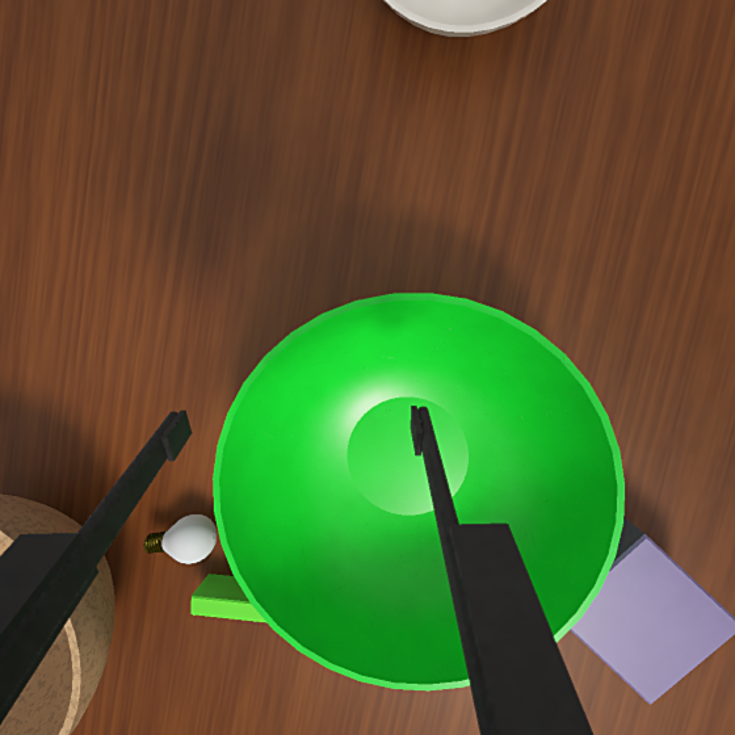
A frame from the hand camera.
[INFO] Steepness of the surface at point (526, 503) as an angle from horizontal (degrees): 47
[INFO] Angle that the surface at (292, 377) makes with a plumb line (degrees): 28
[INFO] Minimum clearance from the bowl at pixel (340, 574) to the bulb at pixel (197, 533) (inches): 1.9
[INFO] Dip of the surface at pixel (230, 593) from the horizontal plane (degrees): 88
